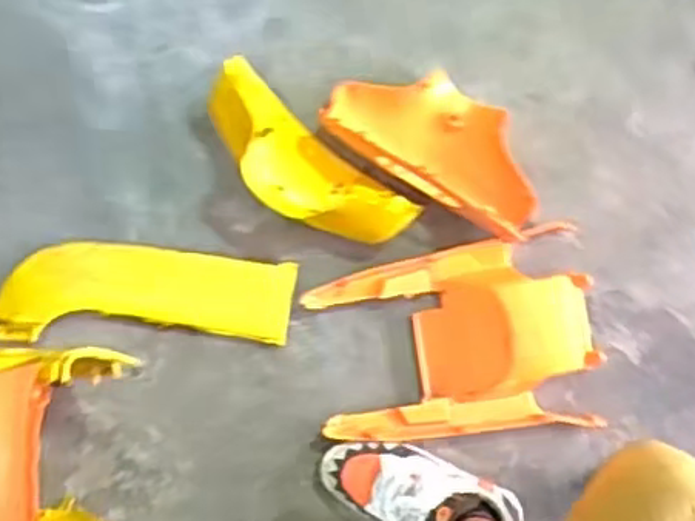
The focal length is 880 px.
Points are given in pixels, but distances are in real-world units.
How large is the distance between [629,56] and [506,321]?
398mm

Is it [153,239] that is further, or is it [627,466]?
[153,239]

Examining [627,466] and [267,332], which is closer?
[627,466]

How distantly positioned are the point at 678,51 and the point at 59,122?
838 mm

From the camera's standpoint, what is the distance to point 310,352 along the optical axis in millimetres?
1183

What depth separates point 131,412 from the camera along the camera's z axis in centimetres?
116.4

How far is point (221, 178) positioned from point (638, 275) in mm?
574

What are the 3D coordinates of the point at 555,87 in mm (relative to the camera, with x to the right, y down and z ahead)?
(281, -234, 1196)

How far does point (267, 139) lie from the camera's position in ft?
3.51

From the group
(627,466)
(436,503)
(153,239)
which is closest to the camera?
(627,466)

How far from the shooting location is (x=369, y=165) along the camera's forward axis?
1.14 m

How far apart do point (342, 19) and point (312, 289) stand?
1.211ft

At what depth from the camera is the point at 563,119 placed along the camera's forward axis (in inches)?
47.20

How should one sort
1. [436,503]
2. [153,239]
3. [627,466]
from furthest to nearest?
[153,239]
[436,503]
[627,466]

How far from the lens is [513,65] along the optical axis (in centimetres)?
119.8

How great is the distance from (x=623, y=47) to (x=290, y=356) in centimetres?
61.1

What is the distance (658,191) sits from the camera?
1204 mm

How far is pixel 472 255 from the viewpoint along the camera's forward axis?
1.15m

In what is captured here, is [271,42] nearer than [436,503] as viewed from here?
No

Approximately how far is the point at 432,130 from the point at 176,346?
0.44 metres

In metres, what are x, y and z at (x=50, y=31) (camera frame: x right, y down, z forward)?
(-0.394, -0.303, 1.165)

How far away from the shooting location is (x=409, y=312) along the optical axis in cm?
117.1

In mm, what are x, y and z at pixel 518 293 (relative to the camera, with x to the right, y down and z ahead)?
(220, 43, 1137)
